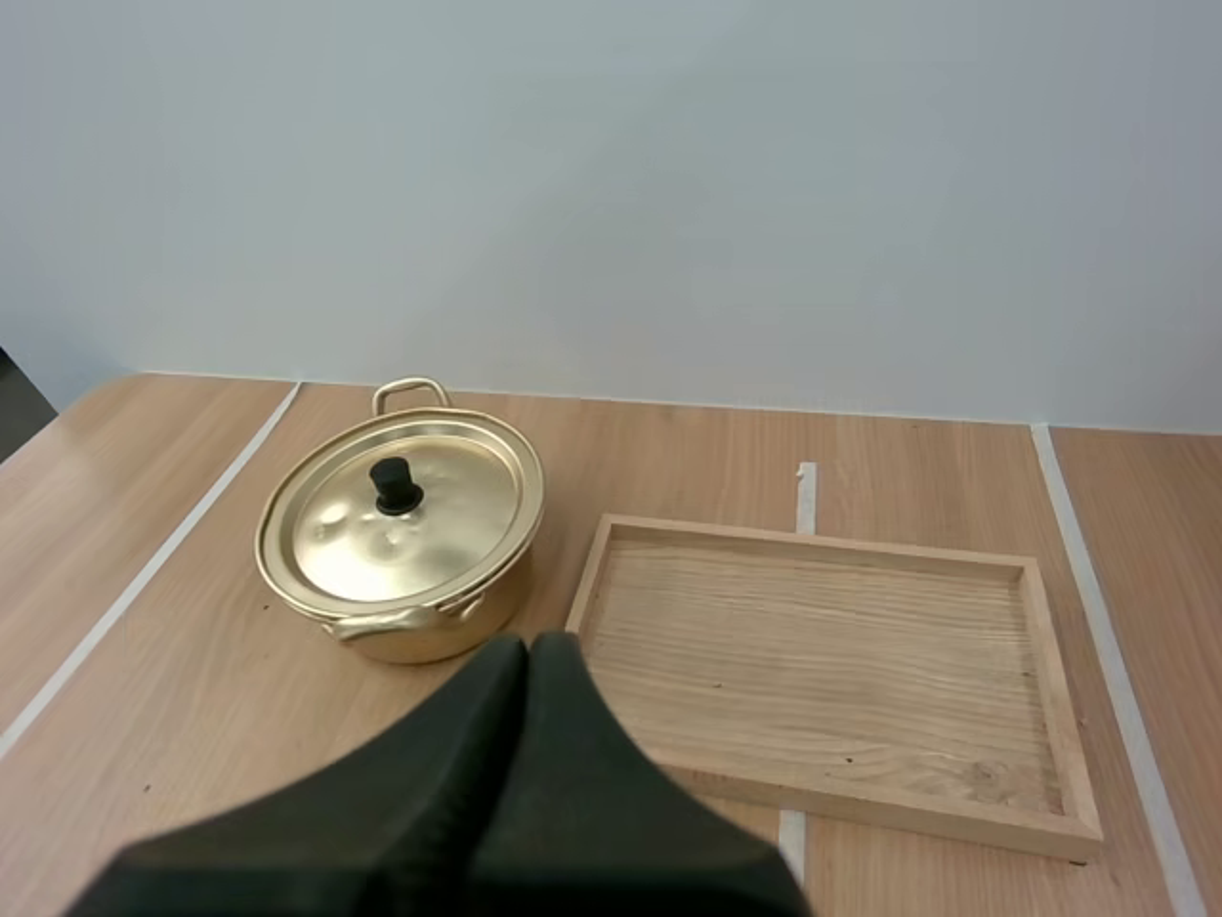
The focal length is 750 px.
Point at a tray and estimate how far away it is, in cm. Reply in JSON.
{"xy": [1041, 660], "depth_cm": 38.5}
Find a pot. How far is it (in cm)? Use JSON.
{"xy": [401, 537], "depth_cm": 41.7}
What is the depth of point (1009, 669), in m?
0.394
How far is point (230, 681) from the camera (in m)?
0.447
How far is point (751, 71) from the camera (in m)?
0.422
